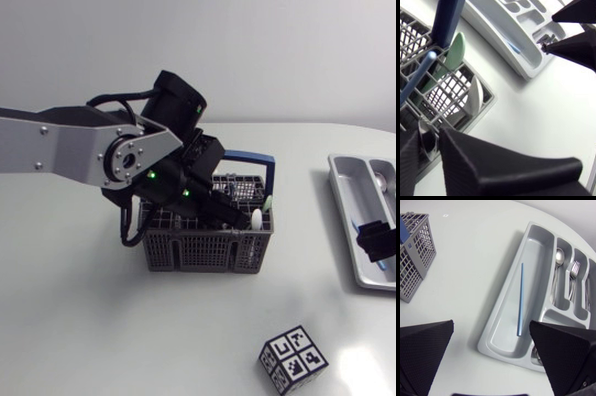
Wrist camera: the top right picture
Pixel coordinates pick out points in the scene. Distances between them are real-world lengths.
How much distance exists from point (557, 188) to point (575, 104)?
42.4 cm

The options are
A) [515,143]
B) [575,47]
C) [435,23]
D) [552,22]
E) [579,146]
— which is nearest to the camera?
[435,23]

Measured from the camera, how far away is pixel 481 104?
13.6cm

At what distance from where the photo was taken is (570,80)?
1.562 feet

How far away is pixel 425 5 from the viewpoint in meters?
0.346

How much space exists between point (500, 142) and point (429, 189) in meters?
0.126

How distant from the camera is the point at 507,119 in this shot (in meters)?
0.317

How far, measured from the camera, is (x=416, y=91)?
131mm

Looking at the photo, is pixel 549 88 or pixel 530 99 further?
pixel 549 88

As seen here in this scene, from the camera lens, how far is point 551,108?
38.8 cm

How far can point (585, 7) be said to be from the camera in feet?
0.836

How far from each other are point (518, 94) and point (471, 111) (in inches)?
8.57

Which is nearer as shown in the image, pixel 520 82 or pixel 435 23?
pixel 435 23

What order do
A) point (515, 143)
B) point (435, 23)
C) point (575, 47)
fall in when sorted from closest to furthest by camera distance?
point (435, 23) → point (575, 47) → point (515, 143)

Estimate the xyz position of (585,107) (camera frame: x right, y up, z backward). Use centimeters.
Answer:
(23.0, -2.7, -46.1)

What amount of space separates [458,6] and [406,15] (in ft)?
0.243

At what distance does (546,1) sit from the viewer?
669mm

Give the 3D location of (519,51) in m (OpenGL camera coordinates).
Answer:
(0.051, 0.097, -0.405)

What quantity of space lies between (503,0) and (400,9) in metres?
0.354

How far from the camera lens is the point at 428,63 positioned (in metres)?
0.074

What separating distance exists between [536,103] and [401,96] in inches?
11.69

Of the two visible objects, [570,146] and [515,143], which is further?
[570,146]

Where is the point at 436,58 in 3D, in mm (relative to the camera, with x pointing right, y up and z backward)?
(-50, 34, -152)
